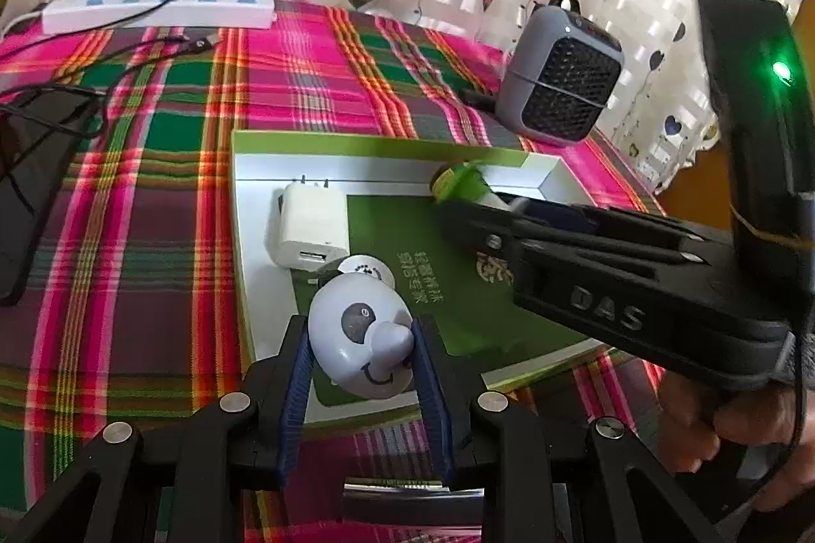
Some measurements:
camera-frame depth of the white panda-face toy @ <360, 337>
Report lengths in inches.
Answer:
About 4.3 inches.
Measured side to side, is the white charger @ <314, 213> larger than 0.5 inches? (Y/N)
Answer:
Y
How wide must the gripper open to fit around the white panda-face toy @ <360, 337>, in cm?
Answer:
The white panda-face toy @ <360, 337>: about 2.9 centimetres.
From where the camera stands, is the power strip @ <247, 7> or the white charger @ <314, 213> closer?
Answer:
The white charger is closest.
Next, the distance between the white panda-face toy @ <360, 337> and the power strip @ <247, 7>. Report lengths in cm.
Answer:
My estimate is 35.9 centimetres.
